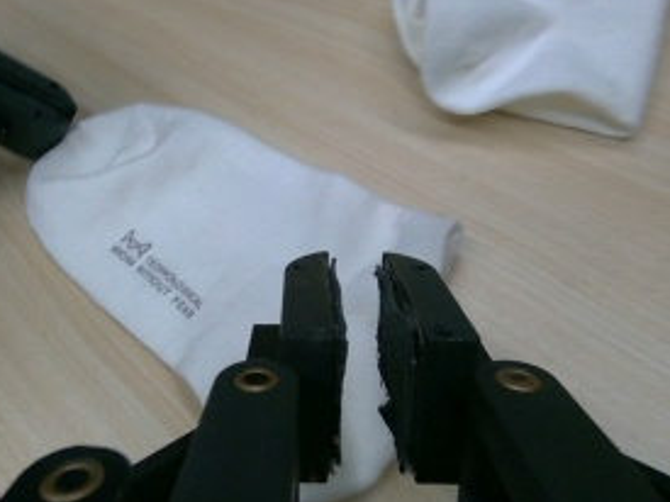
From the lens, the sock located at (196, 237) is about 18.0 centimeters away.
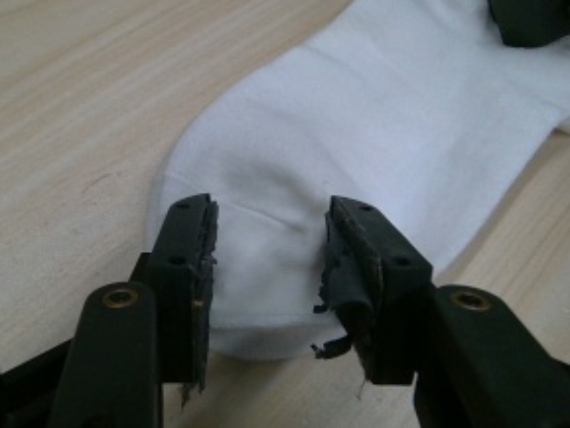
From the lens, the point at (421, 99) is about 15.1 centimeters away.
